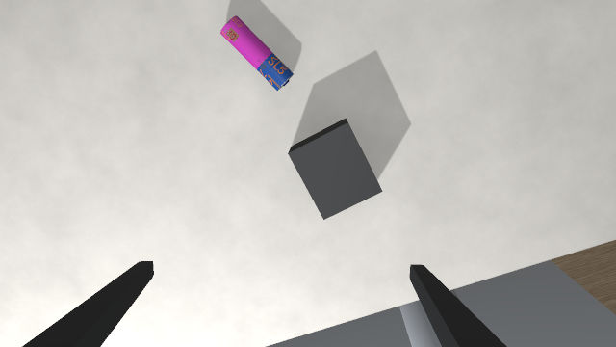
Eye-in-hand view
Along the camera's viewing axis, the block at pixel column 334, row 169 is 37 centimeters out.
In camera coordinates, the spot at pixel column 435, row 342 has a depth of 52 centimeters.
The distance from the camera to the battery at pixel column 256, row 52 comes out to 37 centimeters.
